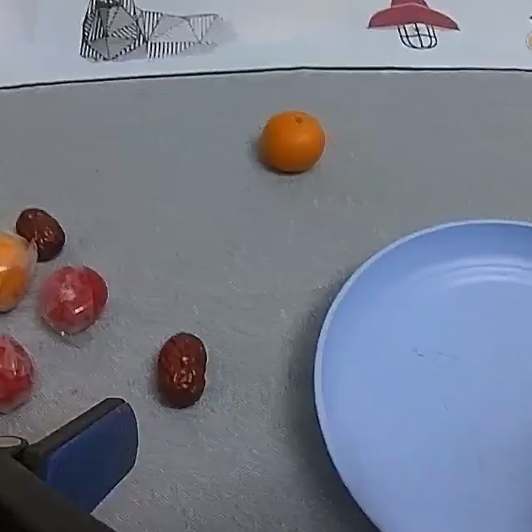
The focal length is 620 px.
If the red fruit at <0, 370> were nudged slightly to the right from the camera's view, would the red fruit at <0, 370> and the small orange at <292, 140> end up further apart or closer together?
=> closer together
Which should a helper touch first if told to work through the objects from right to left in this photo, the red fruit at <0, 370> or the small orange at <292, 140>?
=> the small orange
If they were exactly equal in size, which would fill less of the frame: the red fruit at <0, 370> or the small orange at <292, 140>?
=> the small orange
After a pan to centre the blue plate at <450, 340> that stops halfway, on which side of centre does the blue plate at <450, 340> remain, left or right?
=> right
